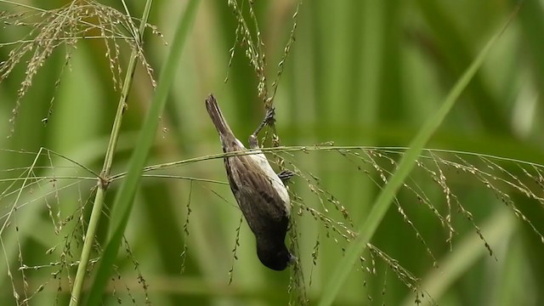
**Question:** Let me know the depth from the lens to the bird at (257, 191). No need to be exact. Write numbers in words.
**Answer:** seven hundred seventy-five millimetres

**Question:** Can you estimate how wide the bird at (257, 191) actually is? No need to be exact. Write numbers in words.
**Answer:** thirty-four millimetres

